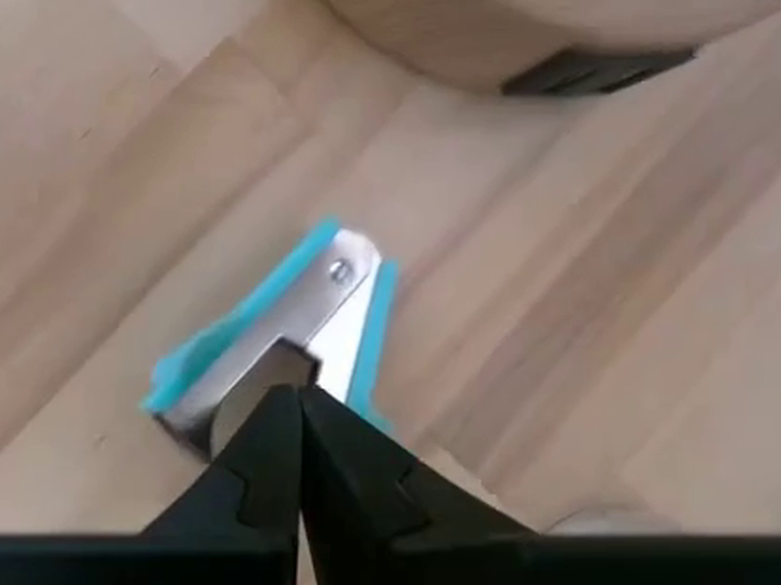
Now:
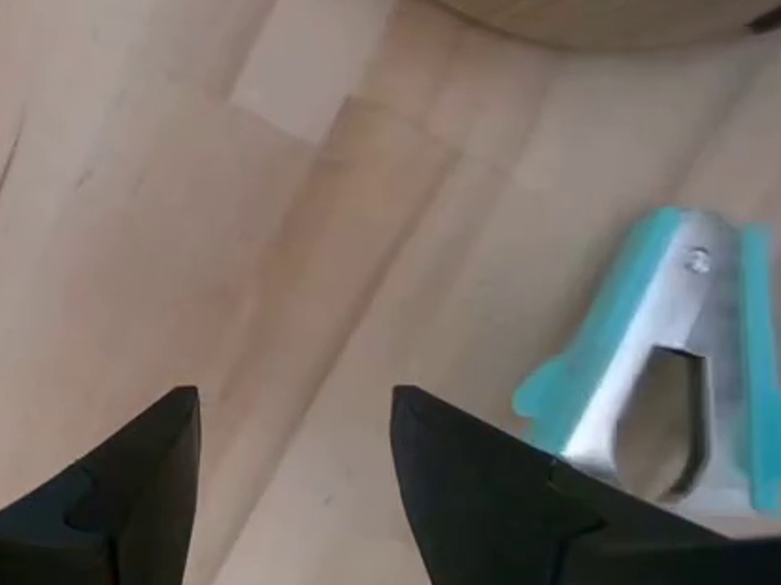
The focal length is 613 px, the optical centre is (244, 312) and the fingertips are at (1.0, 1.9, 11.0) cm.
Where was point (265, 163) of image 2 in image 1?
[128, 69]
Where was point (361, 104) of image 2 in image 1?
[238, 49]
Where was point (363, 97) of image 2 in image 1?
[242, 44]
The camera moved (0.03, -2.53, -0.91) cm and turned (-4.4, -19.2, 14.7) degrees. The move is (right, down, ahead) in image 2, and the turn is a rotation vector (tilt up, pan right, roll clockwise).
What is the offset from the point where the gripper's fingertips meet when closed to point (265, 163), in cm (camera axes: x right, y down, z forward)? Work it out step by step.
In image 1: (128, 69)
Lens distortion: small
With the camera's turn undone = (128, 69) rotated by (4.4, 19.2, -14.7) degrees = (268, 31)
Disparity in y = 31 - 163 = -132 px
Pixels from centre = 31 - 312 = -281 px
Depth = (focal length * move down - pixels from centre * move ahead) / disparity = (613 * (-2.53) - (-281) * (-0.91)) / (-132) = (-1550.89 - 255.71) / (-132) = -1806.6 / (-132) = 13.7 cm
Right of the camera = (x - centre x) * depth / focal length = (265 - 244) * 13.7 / 613 = 0.5 cm
Down from the camera = (y - centre y) * depth / focal length = (163 - 312) * 13.7 / 613 = -3.3 cm
From the fingertips = (right, down, depth) - fingertips = (0.5, -3.3, 13.7) - (1.0, 1.9, 11.0) = (-0.5, -5.2, 2.7) cm
Between the fingers? no
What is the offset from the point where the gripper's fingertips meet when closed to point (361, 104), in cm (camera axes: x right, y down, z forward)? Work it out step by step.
In image 1: (238, 49)
Lens distortion: small
With the camera's turn undone = (238, 49) rotated by (4.4, 19.2, -14.7) degrees = (372, -36)
Disparity in y = -36 - 104 = -140 px
Pixels from centre = -36 - 312 = -348 px
Depth = (focal length * move down - pixels from centre * move ahead) / disparity = (613 * (-2.53) - (-348) * (-0.91)) / (-140) = (-1550.89 - 316.68) / (-140) = -1867.57 / (-140) = 13.3 cm
Right of the camera = (x - centre x) * depth / focal length = (361 - 244) * 13.3 / 613 = 2.5 cm
Down from the camera = (y - centre y) * depth / focal length = (104 - 312) * 13.3 / 613 = -4.5 cm
From the fingertips = (right, down, depth) - fingertips = (2.5, -4.5, 13.3) - (1.0, 1.9, 11.0) = (1.5, -6.4, 2.3) cm
Between the fingers? no
